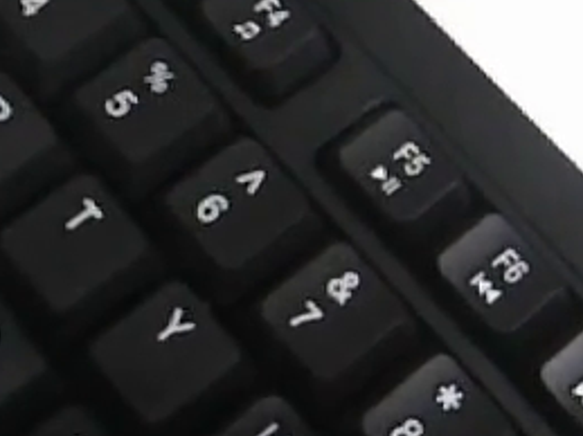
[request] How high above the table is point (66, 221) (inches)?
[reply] Its height is 0.8 in.
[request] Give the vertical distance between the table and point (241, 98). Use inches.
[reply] Its height is 0.8 in.
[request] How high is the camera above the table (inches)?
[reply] The camera is at 6.0 in.
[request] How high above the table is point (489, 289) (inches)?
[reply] Its height is 0.9 in.
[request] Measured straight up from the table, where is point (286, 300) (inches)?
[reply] Its height is 0.9 in.
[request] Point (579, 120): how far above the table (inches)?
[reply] Its height is 0.0 in.
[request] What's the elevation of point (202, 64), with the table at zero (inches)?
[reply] It's 0.8 in up.
